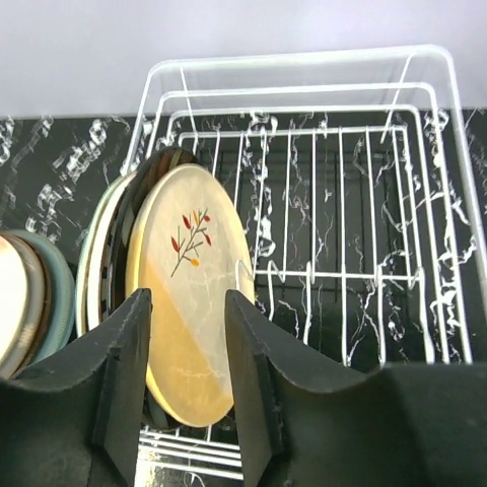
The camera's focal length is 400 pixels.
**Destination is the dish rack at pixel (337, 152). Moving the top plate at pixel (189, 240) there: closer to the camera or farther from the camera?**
farther

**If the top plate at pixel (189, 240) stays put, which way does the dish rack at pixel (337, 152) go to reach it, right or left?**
left

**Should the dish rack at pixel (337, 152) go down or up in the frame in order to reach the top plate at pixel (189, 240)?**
down

